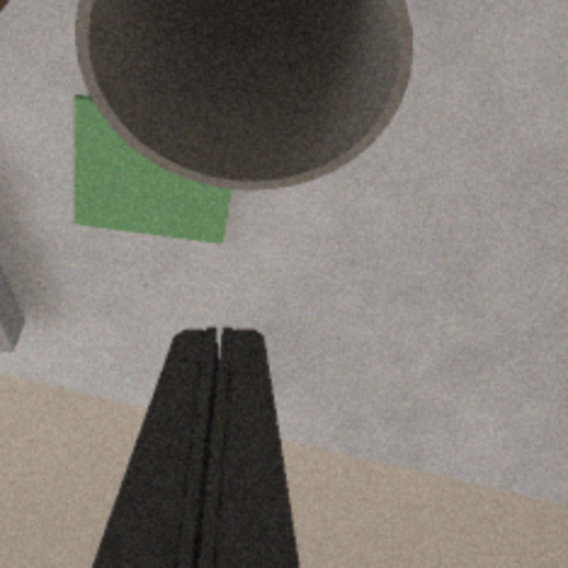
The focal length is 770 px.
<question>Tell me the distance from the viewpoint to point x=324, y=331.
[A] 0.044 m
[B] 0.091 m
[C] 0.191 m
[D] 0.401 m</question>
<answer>[D]</answer>
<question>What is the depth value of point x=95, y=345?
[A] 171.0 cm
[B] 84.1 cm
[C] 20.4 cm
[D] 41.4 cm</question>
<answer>[D]</answer>
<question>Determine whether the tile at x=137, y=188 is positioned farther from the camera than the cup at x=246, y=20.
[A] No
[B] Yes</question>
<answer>[B]</answer>
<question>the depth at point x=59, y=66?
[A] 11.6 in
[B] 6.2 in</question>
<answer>[A]</answer>
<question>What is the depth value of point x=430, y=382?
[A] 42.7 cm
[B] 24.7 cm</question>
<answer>[A]</answer>
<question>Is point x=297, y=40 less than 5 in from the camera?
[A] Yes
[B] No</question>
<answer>[B]</answer>
